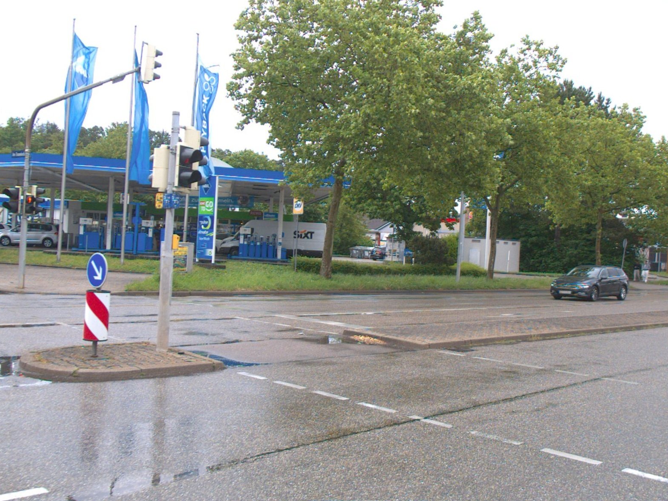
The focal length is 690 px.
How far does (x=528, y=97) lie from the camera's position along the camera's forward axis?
31.9 m

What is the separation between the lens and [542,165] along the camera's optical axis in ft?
116

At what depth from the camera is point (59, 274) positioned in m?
25.6

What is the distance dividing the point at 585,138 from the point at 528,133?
12078mm

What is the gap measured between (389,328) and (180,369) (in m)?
5.65

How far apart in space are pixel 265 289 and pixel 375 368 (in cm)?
1571

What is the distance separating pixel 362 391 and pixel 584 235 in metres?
56.9

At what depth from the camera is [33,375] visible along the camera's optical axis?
26.1ft

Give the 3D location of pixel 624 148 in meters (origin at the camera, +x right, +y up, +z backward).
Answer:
(18.15, 6.06, -42.98)

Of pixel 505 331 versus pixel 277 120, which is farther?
pixel 277 120

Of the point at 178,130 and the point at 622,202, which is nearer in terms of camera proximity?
the point at 178,130

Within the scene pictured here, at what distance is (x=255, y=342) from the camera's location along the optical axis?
11.1 metres

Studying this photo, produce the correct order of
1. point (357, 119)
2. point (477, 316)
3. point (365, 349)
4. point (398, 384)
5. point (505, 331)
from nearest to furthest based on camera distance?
point (398, 384)
point (365, 349)
point (505, 331)
point (477, 316)
point (357, 119)

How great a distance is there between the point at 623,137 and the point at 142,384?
4574 cm

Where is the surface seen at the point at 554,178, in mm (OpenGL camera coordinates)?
(11462, 3576, -35798)

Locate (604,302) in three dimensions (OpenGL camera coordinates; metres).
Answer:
(10.48, -1.90, -26.64)

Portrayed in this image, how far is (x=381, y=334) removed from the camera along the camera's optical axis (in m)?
12.4

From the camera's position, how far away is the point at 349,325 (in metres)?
14.1

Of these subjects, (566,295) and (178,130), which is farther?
(566,295)

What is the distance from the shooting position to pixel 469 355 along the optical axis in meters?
10.8

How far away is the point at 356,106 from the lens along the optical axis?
2383 centimetres

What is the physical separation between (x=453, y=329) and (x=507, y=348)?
1.88 metres

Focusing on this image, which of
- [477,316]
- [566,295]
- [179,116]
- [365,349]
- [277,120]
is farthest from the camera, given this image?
[566,295]
